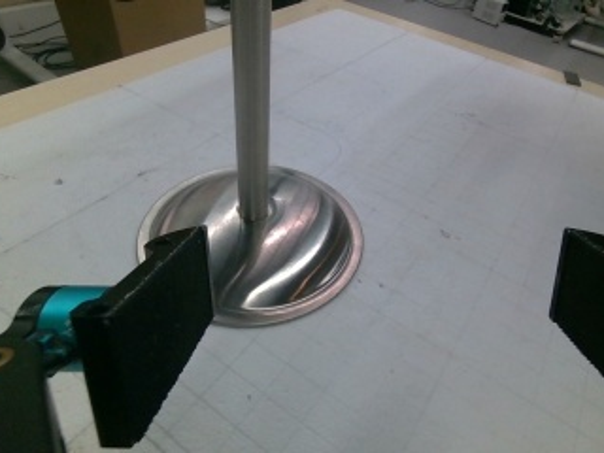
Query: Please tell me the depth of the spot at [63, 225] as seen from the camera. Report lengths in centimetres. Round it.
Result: Maybe 28 centimetres.
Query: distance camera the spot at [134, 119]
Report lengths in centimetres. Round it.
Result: It's about 38 centimetres away.
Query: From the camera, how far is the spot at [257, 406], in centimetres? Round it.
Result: Close to 20 centimetres.
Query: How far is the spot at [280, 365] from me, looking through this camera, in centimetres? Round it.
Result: That's 22 centimetres.
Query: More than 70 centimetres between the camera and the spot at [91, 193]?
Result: no
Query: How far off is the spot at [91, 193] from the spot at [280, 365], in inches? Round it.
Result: 8 inches or so.
